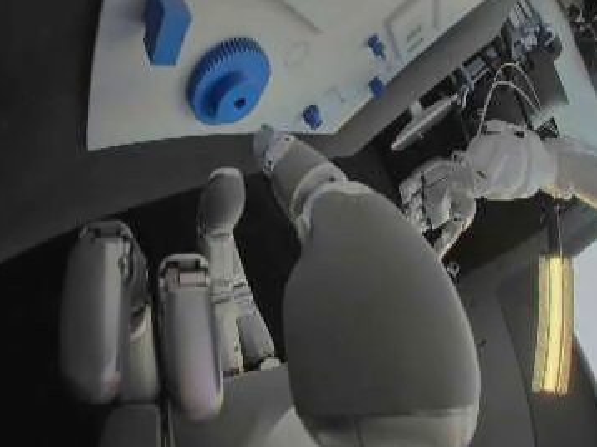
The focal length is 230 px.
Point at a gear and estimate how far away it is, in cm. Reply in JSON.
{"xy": [228, 80], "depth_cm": 12.4}
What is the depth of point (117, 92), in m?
0.10
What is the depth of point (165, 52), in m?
0.07
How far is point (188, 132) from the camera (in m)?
0.17
